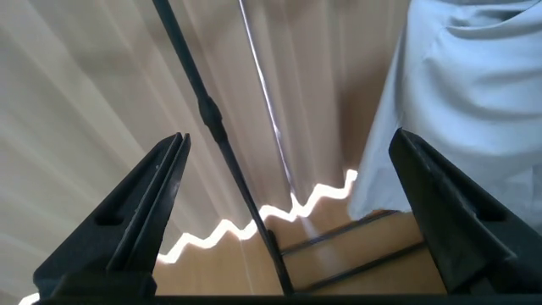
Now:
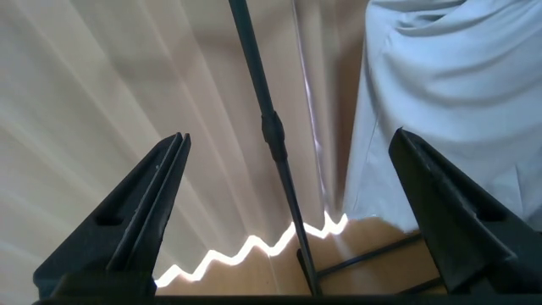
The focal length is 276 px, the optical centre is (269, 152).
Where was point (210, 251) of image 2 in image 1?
[184, 234]
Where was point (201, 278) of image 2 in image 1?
[175, 261]
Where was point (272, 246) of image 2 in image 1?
[242, 229]
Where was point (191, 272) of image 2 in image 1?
[165, 253]
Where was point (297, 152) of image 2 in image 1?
[258, 139]
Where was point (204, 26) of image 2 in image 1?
[157, 23]
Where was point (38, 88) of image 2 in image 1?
[4, 79]
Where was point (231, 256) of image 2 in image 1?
[203, 238]
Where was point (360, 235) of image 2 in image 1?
[325, 217]
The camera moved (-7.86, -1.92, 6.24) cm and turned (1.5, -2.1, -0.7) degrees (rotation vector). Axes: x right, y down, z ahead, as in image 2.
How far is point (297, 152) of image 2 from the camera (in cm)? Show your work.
Same point in image 1: (258, 139)
Lens distortion: small
With the camera's turn undone = (258, 139) rotated by (-1.5, 2.1, 0.7) degrees = (268, 146)
Shift in x = 268 - 297 = -29 px
Pixels from centre = 268 - 269 = -1 px
Depth = (focal length * move right - pixels from centre * move ahead) / shift = (276 * (-7.86) - (-1) * 6.24) / (-29) = (-2169.36 - (-6.24)) / (-29) = -2163.12 / (-29) = 74.6 cm
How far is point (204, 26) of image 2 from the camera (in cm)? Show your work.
Same point in image 1: (157, 23)
Lens distortion: small
With the camera's turn undone = (157, 23) rotated by (-1.5, 2.1, 0.7) degrees = (171, 32)
Shift in x = 171 - 204 = -33 px
Pixels from centre = 171 - 269 = -98 px
Depth = (focal length * move right - pixels from centre * move ahead) / shift = (276 * (-7.86) - (-98) * 6.24) / (-33) = (-2169.36 - (-611.52)) / (-33) = -1557.84 / (-33) = 47.2 cm
